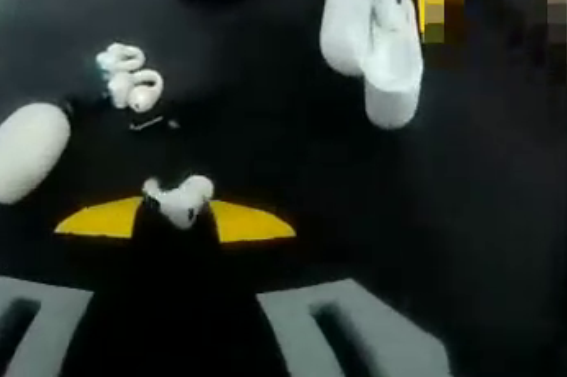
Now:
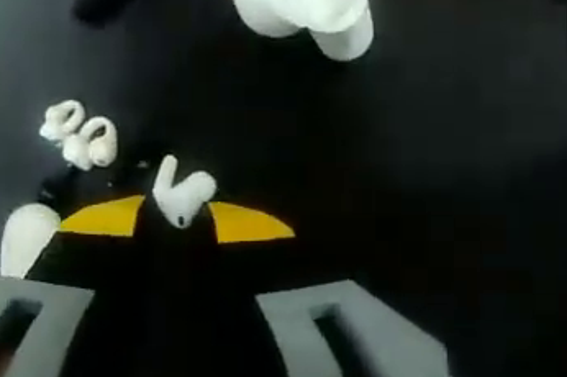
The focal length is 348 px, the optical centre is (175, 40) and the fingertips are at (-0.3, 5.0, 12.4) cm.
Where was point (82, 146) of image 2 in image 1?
[127, 86]
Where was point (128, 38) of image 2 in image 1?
[213, 25]
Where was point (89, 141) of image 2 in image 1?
[135, 85]
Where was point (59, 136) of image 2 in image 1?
[111, 69]
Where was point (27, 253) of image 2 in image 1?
[17, 153]
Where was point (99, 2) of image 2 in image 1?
out of view
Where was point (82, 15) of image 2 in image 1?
out of view
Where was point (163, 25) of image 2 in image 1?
[249, 30]
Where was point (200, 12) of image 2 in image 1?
[286, 34]
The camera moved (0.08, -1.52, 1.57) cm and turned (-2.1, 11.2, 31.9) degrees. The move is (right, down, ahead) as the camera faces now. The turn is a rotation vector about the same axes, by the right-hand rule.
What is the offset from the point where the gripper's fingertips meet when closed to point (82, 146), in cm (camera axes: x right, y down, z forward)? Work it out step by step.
Match in image 1: (127, 86)
Lens distortion: too large to triangulate
Depth by eye ≈ 15.9 cm
Right of the camera ≈ -4.5 cm
Down from the camera ≈ 5.1 cm
Offset = (right, down, depth) - fingertips = (-4.5, 5.1, 15.9) - (-0.3, 5.0, 12.4) = (-4.2, 0.1, 3.5) cm
Between the fingers? no
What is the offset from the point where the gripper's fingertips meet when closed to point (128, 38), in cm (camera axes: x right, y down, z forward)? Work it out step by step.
Match in image 1: (213, 25)
Lens distortion: small
With the camera's turn undone = (213, 25) rotated by (2.1, -11.2, -31.9) degrees = (131, 13)
Disparity in y = 13 - 38 = -25 px
Pixels from centre = 13 - 40 = -27 px
Depth = (focal length * move down - pixels from centre * move ahead) / disparity = (348 * (-1.52) - (-27) * 1.57) / (-25) = (-528.96 - (-42.39)) / (-25) = -486.57 / (-25) = 19.5 cm
Right of the camera = (x - centre x) * depth / focal length = (128 - 175) * 19.5 / 348 = -2.6 cm
Down from the camera = (y - centre y) * depth / focal length = (38 - 40) * 19.5 / 348 = -0.1 cm
Offset = (right, down, depth) - fingertips = (-2.6, -0.1, 19.5) - (-0.3, 5.0, 12.4) = (-2.3, -5.1, 7.1) cm
Between the fingers? no
